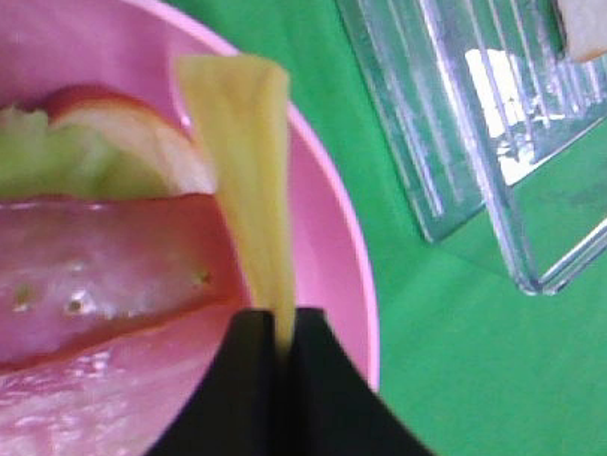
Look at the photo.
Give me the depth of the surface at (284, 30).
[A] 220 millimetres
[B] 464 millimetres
[A] 220 millimetres
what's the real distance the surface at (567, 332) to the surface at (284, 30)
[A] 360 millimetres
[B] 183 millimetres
[B] 183 millimetres
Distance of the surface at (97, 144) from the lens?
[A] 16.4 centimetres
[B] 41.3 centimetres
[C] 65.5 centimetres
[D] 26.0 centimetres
[A] 16.4 centimetres
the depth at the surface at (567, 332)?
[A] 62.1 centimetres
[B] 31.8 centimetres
[B] 31.8 centimetres
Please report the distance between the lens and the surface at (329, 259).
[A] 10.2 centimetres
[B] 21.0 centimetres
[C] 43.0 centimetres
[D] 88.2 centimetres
[B] 21.0 centimetres
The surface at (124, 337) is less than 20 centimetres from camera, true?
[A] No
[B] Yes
[B] Yes
